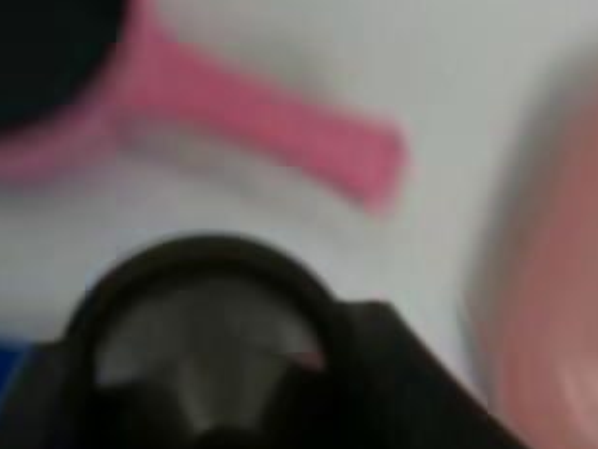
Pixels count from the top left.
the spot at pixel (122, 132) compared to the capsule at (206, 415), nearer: the capsule at (206, 415)
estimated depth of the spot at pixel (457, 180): 338 millimetres
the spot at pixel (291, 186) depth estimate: 336 millimetres
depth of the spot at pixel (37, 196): 333 millimetres
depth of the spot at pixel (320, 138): 301 millimetres
